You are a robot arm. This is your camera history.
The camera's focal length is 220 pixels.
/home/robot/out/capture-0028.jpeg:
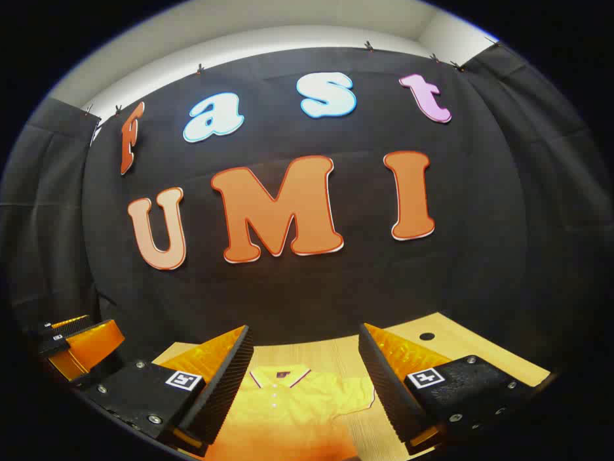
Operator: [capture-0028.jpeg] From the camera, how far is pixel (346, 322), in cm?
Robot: 63.9 centimeters
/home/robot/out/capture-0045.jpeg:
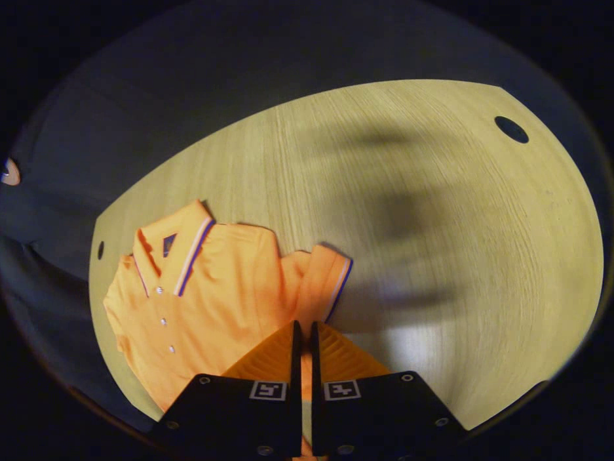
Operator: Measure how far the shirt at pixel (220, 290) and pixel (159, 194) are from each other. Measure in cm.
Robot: 22.8 centimeters
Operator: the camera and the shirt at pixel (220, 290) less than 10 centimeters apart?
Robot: no
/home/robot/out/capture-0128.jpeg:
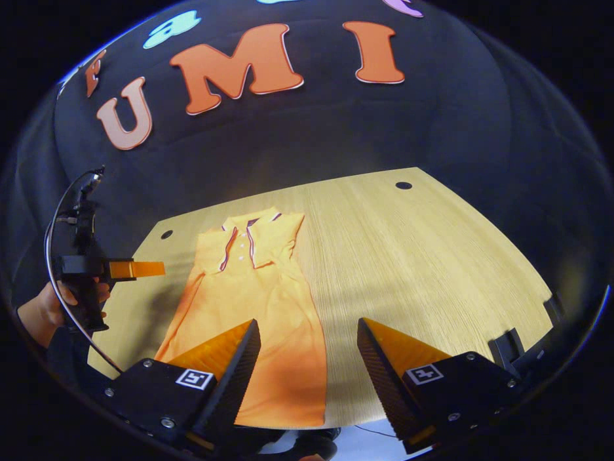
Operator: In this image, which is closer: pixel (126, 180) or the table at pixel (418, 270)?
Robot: the table at pixel (418, 270)
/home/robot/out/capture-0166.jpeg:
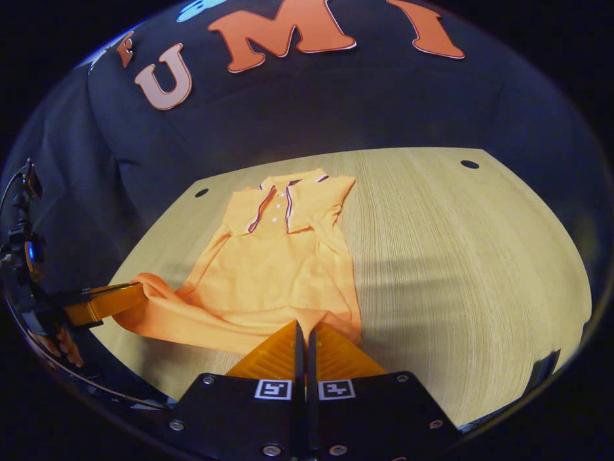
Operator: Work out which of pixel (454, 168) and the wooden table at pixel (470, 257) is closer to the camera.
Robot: the wooden table at pixel (470, 257)
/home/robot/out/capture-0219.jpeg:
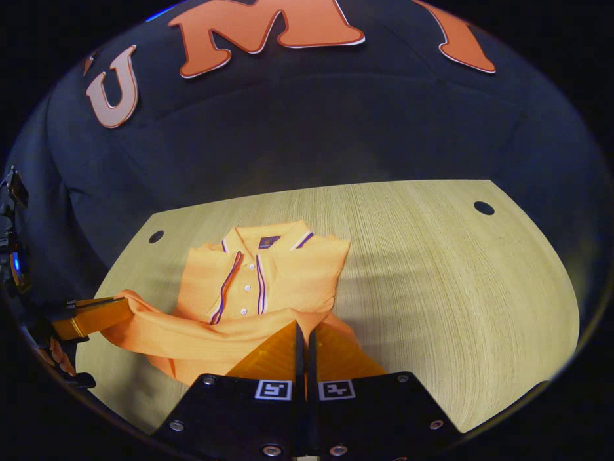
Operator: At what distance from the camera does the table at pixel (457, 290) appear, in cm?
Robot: 22.4 centimeters
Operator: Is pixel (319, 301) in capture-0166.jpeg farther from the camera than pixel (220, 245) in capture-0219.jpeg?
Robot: no
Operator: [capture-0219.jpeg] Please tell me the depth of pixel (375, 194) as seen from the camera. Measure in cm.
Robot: 44.2 centimeters
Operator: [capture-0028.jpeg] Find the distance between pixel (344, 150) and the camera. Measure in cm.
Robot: 58.0 centimeters
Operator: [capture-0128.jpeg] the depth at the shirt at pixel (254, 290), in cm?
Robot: 36.4 centimeters
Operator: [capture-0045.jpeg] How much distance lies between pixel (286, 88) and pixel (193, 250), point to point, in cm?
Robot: 25.9 centimeters
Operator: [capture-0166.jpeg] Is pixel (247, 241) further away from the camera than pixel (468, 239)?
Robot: yes
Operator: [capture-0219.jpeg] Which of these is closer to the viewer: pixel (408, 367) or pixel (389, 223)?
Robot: pixel (408, 367)
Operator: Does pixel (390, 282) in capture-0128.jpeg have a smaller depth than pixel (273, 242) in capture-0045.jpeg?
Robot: no
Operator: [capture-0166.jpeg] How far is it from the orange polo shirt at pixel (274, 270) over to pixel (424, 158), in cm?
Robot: 50.1 centimeters
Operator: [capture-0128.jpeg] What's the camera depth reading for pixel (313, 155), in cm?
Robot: 64.8 centimeters
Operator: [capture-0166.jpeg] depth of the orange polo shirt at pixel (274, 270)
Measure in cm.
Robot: 29.5 centimeters
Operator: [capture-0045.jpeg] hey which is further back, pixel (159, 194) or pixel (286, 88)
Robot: pixel (159, 194)
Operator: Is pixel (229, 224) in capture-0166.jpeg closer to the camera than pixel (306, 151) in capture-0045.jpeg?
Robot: no
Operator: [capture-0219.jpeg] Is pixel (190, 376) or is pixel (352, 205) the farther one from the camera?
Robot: pixel (352, 205)
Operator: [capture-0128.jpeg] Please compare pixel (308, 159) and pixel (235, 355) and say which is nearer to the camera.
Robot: pixel (235, 355)
